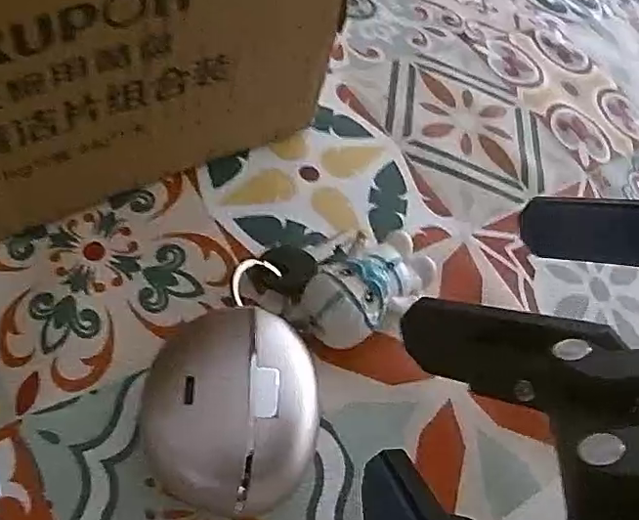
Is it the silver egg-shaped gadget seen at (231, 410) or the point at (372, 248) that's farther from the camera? The point at (372, 248).
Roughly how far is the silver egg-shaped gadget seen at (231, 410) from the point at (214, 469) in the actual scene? 1.7 cm.
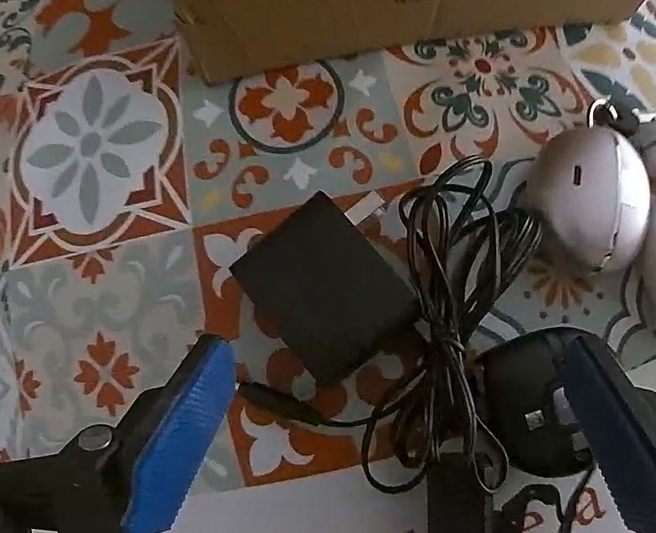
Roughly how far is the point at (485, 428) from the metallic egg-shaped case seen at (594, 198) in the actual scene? 9.0 cm.
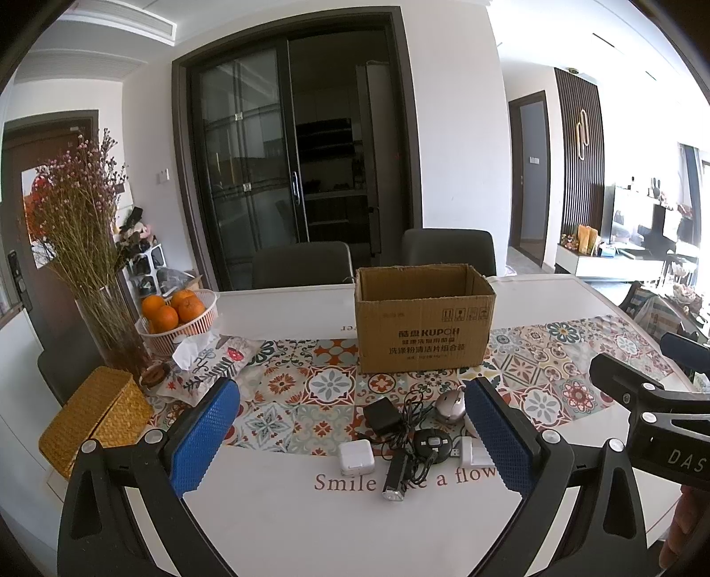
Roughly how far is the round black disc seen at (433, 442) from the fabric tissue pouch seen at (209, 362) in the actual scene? 40.4 cm.
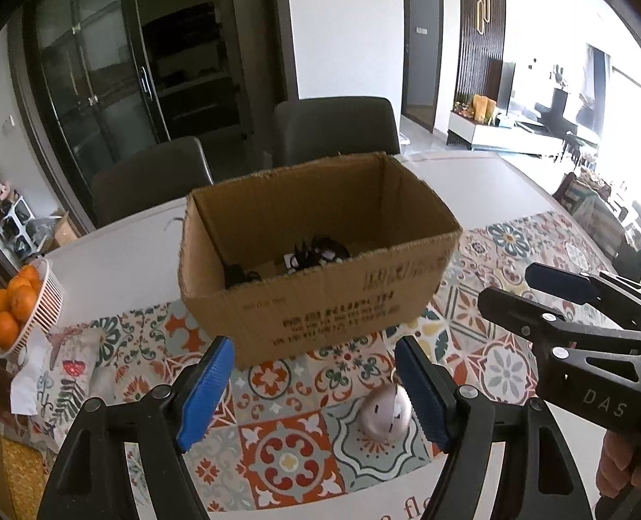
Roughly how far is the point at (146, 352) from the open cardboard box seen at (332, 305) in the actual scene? 27.3 cm.
